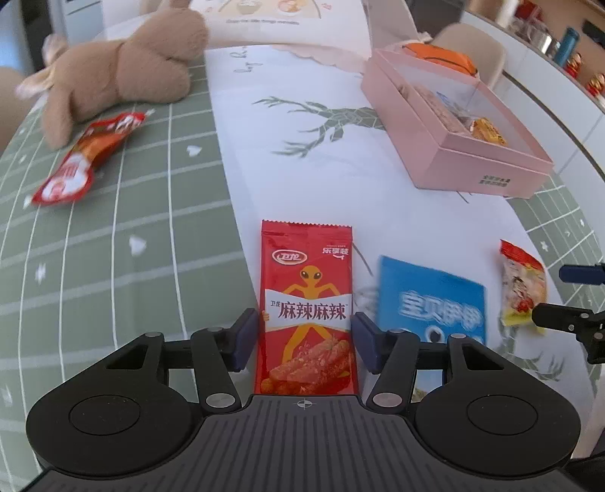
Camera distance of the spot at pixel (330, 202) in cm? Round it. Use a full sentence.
Relative to the camera, the spot at pixel (330, 202) sits at a depth of 23 cm.
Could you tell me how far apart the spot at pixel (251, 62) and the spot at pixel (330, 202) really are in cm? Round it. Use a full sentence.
The spot at pixel (330, 202) lies at a distance from the spot at pixel (251, 62) of about 31 cm.
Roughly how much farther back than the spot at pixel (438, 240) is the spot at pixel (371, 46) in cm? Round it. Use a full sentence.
Along the viewing axis, the spot at pixel (371, 46) lies beyond the spot at pixel (438, 240) by 15 cm.
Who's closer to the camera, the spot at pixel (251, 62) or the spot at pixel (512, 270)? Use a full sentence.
Between the spot at pixel (251, 62) and the spot at pixel (512, 270), the one more in the foreground is the spot at pixel (512, 270).
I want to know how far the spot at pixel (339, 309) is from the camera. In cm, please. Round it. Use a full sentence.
In camera coordinates, the spot at pixel (339, 309) has a depth of 16 cm.
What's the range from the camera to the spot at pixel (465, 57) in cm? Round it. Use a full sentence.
Seen from the camera, the spot at pixel (465, 57) lies at a depth of 34 cm.
